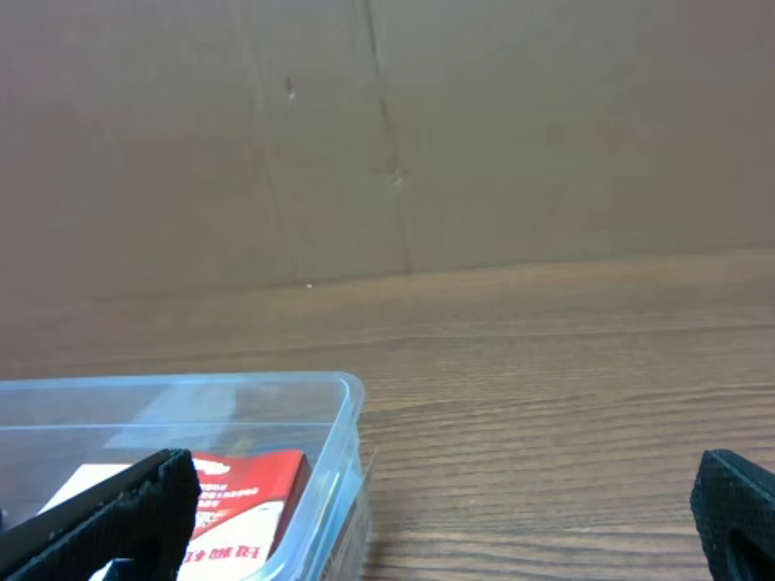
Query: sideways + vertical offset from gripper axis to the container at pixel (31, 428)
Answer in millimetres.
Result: left 265 / down 152
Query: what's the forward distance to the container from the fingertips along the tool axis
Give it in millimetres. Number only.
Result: 195
